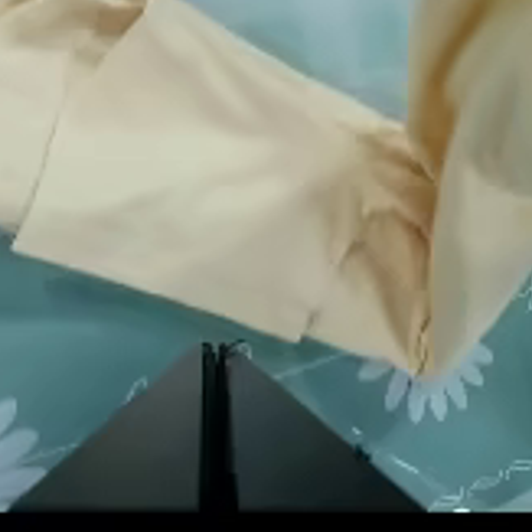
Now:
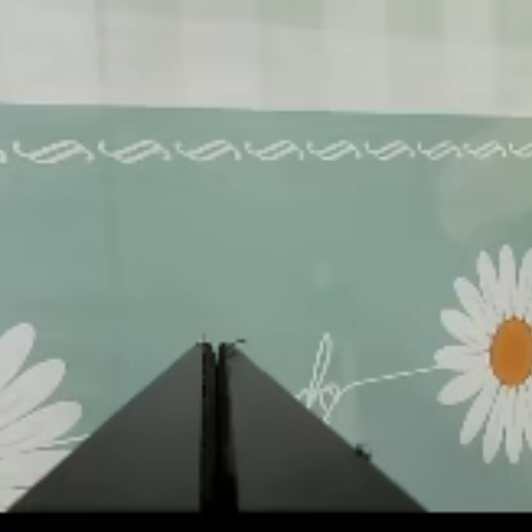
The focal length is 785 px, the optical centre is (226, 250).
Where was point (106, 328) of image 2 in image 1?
[46, 364]
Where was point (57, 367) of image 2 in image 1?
[10, 402]
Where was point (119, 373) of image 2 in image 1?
[63, 399]
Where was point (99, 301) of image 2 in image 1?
[37, 344]
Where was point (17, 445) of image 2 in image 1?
out of view
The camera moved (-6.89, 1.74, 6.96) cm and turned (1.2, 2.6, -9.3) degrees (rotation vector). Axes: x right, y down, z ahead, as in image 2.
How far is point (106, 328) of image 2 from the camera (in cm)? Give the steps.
Match in image 1: (46, 364)
Lens distortion: small
With the camera's turn undone = (46, 364) rotated by (-1.2, -2.6, 9.3) degrees = (-10, 348)
Parallax in x = -10 - 106 = -116 px
Pixels from centre = -10 - 226 = -236 px
Depth = (focal length × move right - pixels from centre × move ahead) / parallax = (785 × (-6.89) - (-236) × 6.96) / (-116) = (-5408.65 - (-1642.56)) / (-116) = -3766.09 / (-116) = 32.5 cm
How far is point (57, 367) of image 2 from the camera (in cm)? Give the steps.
Match in image 1: (10, 402)
Lens distortion: small
With the camera's turn undone = (10, 402) rotated by (-1.2, -2.6, 9.3) degrees = (-53, 381)
Parallax in x = -53 - 57 = -110 px
Pixels from centre = -53 - 226 = -279 px
Depth = (focal length × move right - pixels from centre × move ahead) / parallax = (785 × (-6.89) - (-279) × 6.96) / (-110) = (-5408.65 - (-1941.84)) / (-110) = -3466.81 / (-110) = 31.5 cm
